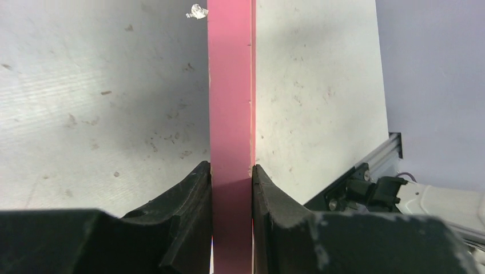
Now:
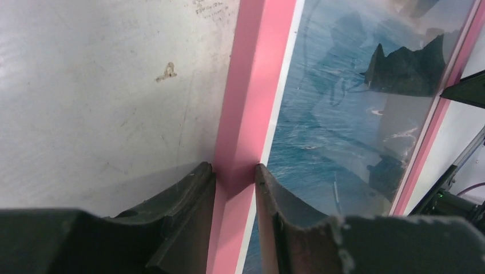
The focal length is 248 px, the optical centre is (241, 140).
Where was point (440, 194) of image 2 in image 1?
[350, 181]
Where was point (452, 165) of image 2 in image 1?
[362, 163]
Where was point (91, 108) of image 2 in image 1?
[100, 32]
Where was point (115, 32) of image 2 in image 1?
[112, 10]
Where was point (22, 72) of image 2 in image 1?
[82, 15]
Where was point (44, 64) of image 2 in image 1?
[89, 14]
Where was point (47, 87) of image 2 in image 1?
[88, 21]
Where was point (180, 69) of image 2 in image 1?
[134, 28]
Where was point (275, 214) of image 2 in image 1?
on the gripper
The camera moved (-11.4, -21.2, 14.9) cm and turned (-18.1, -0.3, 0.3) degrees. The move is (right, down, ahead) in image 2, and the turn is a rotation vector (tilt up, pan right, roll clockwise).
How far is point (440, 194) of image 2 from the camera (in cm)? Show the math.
Match in image 1: (350, 181)
Lens distortion: small
With the camera's turn undone = (350, 181) rotated by (18.1, 0.3, -0.3) degrees = (351, 101)
Parallax in y = 101 - 194 = -93 px
Pixels from centre = 101 - 140 = -39 px
Depth = (focal length · move down - pixels from centre · move ahead) / parallax = (248 · (-21.2) - (-39) · 14.9) / (-93) = (-5257.6 - (-581.1)) / (-93) = -4676.5 / (-93) = 50.3 cm
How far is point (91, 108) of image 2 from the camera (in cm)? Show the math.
Match in image 1: (100, 32)
Lens distortion: small
With the camera's turn undone = (100, 32) rotated by (18.1, 0.3, -0.3) degrees = (69, -79)
Parallax in y = -79 - 108 = -187 px
Pixels from centre = -79 - 140 = -219 px
Depth = (focal length · move down - pixels from centre · move ahead) / parallax = (248 · (-21.2) - (-219) · 14.9) / (-187) = (-5257.6 - (-3263.1)) / (-187) = -1994.5 / (-187) = 10.7 cm
